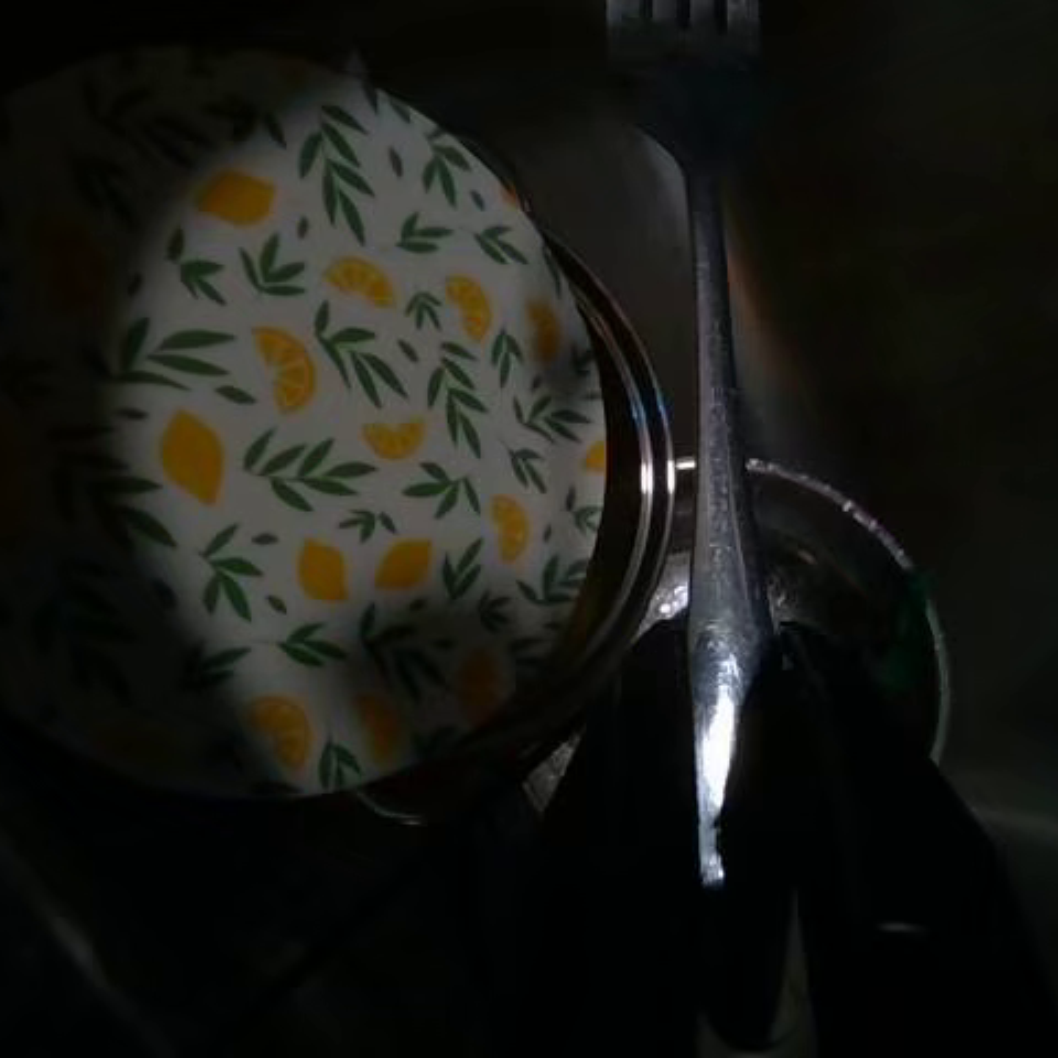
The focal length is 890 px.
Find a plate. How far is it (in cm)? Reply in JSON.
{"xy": [283, 452], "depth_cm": 21.4}
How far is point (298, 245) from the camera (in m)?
0.22
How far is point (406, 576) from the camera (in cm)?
23.5
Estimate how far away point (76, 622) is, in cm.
18.2
